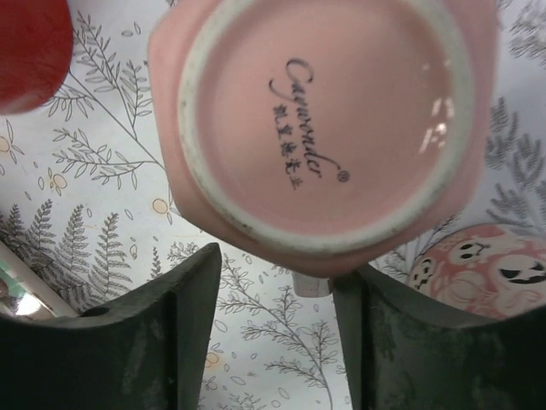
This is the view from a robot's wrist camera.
[request] Scanning this image left to right, as in English, would you reach the ghost-print mug located at (483, 265) after or before the centre?
[reply] after
[request] Which way would a fan aimed from the pink mug located at (325, 120) at the ghost-print mug located at (483, 265) push the air, right or left as seen by the camera?
[reply] right
[request] If a cord tied at the lens exactly reached the pink mug located at (325, 120), would it be too short for the ghost-print mug located at (483, 265)?
[reply] yes
[request] A gripper starting at the camera moves straight at a fixed speed. Which of the ghost-print mug located at (483, 265) or the pink mug located at (325, 120) takes less time to reach?
[reply] the pink mug
